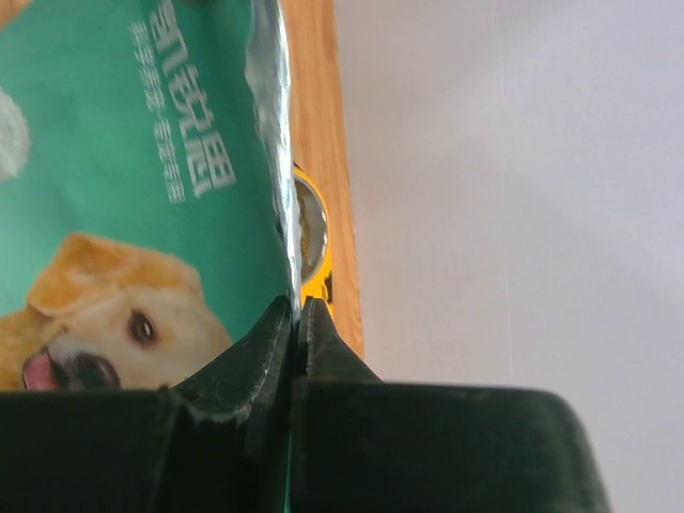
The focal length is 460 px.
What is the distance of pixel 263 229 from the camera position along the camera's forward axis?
15.2 centimetres

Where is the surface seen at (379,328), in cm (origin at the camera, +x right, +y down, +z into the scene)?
(5.9, 11.5, 73.6)

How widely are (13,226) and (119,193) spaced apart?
0.155 feet

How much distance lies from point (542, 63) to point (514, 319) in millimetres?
311

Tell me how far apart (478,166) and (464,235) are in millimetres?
93

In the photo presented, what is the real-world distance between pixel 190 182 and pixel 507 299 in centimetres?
53.2

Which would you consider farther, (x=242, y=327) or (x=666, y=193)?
(x=666, y=193)

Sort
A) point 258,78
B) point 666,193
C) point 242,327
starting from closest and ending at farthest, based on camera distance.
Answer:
point 258,78
point 242,327
point 666,193

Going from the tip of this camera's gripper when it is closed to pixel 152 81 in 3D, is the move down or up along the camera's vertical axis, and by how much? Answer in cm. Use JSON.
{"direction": "up", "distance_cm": 7.6}

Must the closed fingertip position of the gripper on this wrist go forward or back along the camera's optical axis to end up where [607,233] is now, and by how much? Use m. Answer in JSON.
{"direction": "forward", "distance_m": 0.382}

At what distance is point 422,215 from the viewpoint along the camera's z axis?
0.662m

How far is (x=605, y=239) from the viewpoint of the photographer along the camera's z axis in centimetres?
53.3

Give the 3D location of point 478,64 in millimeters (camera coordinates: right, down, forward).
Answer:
(170, -241, 584)

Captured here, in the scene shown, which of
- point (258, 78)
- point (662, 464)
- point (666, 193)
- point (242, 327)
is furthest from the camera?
point (662, 464)

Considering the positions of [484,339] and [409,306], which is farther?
[409,306]

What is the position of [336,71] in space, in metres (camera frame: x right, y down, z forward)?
(-0.010, -0.283, 0.699)

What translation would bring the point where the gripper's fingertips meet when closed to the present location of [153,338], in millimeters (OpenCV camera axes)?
(-54, 13, 18)

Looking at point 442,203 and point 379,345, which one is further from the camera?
point 379,345

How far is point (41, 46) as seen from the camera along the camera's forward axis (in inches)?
5.77

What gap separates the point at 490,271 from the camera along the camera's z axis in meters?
0.617

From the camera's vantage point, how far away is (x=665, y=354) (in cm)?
51.6

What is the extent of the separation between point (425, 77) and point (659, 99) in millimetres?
267

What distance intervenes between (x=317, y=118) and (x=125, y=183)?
53.7 centimetres

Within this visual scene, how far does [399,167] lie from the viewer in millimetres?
672

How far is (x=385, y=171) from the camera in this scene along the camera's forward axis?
68.8 centimetres

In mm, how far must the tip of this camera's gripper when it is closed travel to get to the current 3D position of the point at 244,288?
21

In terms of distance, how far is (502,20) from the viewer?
0.559m
